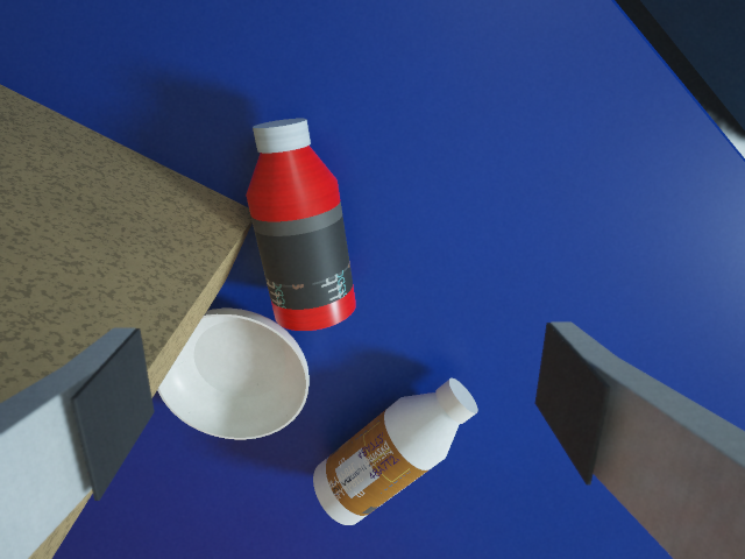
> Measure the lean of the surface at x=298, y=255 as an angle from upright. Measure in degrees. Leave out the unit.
87
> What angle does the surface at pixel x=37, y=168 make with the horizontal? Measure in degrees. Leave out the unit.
90
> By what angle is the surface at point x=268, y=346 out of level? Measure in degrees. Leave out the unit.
0
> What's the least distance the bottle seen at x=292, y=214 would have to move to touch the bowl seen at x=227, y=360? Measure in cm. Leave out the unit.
1
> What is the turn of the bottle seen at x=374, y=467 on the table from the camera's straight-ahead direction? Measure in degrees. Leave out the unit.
44
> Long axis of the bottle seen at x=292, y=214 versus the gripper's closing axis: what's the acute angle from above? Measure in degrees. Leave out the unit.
82
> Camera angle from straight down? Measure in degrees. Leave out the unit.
26
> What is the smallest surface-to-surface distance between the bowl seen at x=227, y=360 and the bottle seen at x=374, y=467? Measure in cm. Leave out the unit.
5
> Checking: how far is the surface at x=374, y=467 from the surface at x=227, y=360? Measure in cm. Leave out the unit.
13
